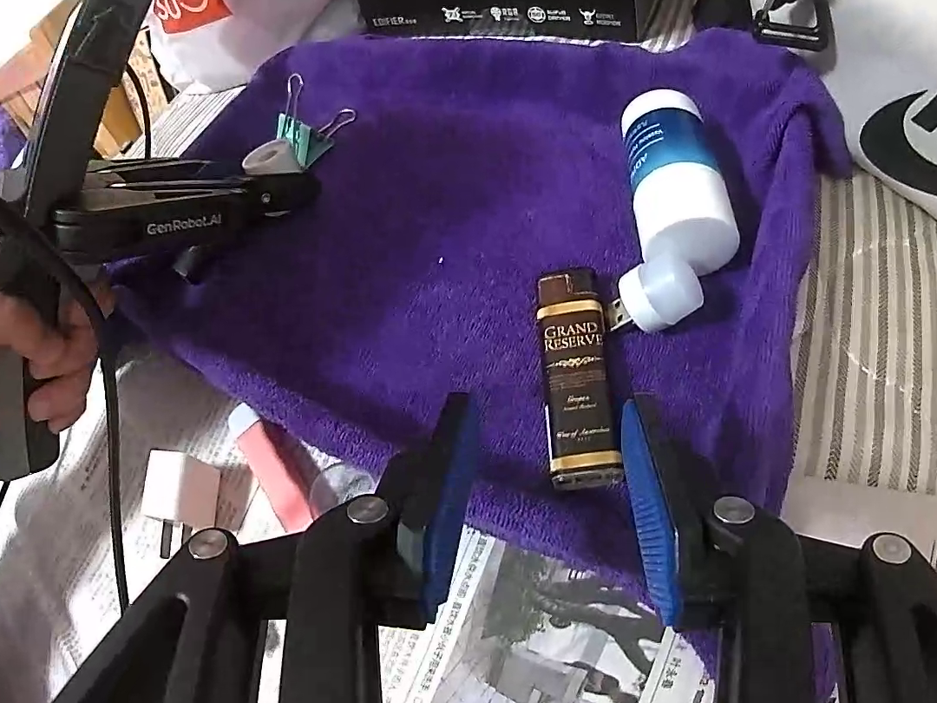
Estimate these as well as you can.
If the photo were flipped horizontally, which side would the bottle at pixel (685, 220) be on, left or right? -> left
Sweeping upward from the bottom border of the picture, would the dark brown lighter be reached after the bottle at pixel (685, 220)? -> no
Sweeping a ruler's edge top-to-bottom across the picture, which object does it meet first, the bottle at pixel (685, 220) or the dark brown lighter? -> the bottle
